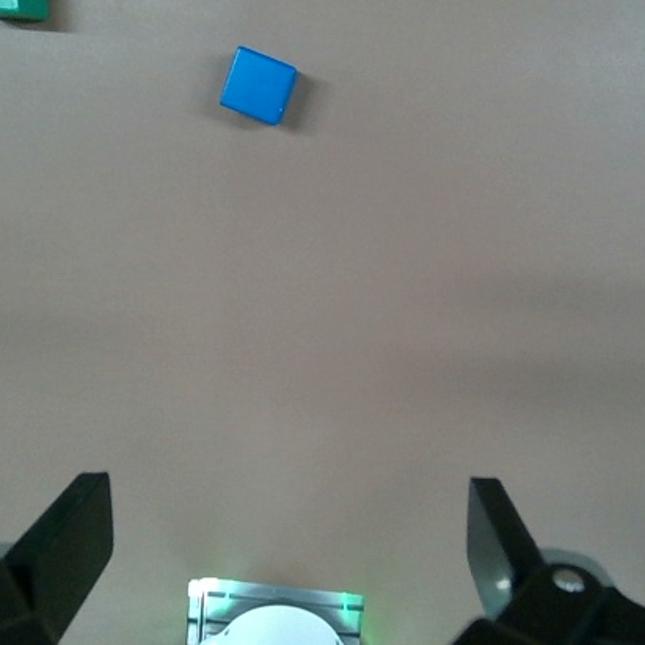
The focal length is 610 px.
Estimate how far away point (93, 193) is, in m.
0.564
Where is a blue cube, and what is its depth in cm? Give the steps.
Pixel: (261, 80)
Edge pixels: (229, 74), (288, 97)
Size in the image = √((288 - 229)² + (97 - 74)²) = 63 px
Real size ≈ 5.0 cm
Distance = focal length × real size / size in the image = 610 × 5.0 / 63 = 48.4 cm
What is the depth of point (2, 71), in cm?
53.7
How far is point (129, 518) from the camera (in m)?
0.652
